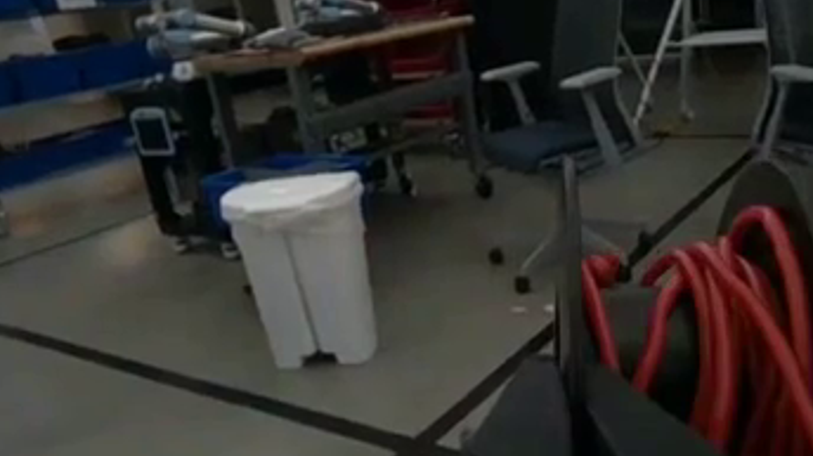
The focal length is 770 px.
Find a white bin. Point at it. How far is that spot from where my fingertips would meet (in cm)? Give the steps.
Where the fingertips would meet: pixel (581, 400), depth ≈ 11.0 cm
White bin: pixel (294, 216), depth ≈ 237.0 cm
Ahead = object depth − fingertip depth = 237.0 − 11.0 = 226.0 cm
Right of the fingertips ≈ -68.0 cm
Down from the fingertips ≈ -17.5 cm
Distance = √(ahead² + right² + down²) = √(226.0² + (-68.0)² + (-17.5)²) = 236.7 cm
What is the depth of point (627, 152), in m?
2.898
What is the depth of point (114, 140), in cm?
511.3
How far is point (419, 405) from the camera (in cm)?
229.0
